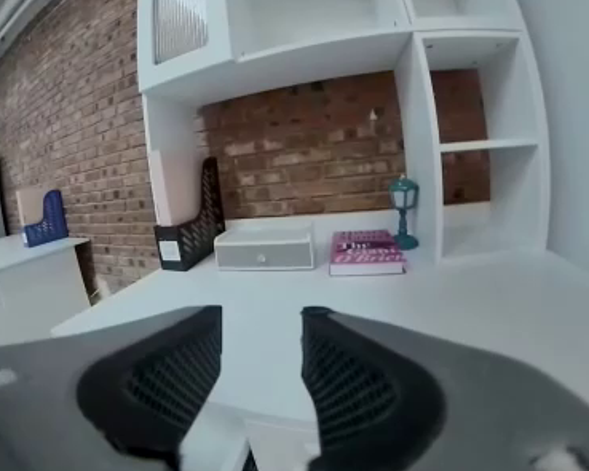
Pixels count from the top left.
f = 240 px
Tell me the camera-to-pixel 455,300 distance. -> Roughly 38.1 cm from the viewpoint.
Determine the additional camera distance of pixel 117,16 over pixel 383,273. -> Around 17.5 cm, I think.
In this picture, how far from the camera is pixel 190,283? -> Close to 54.0 cm.
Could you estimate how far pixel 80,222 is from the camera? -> Pixel 80,222 sits about 108.1 cm away.
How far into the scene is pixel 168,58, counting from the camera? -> Around 45.3 cm.
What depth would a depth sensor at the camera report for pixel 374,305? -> 41.4 cm.
